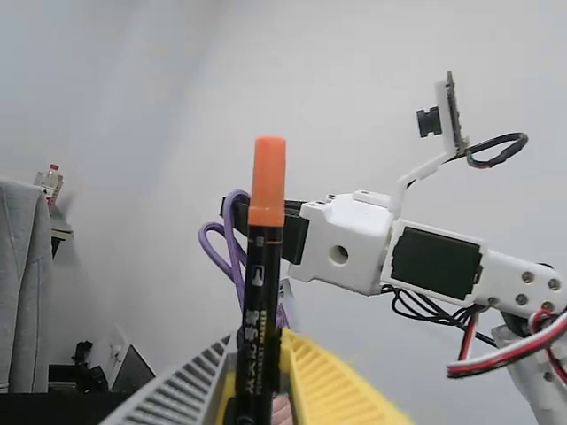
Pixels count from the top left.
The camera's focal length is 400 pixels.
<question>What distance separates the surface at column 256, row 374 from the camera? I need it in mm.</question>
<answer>The surface at column 256, row 374 appears at a camera distance of 122 millimetres.</answer>
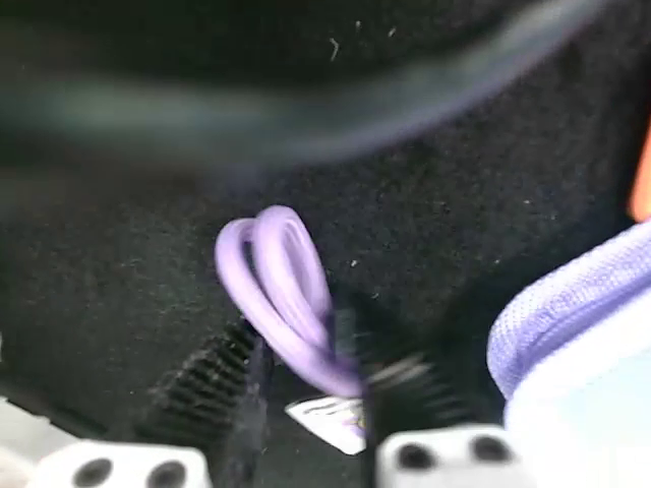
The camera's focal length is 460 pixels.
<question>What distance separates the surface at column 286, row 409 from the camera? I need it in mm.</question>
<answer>The surface at column 286, row 409 appears at a camera distance of 155 millimetres.</answer>
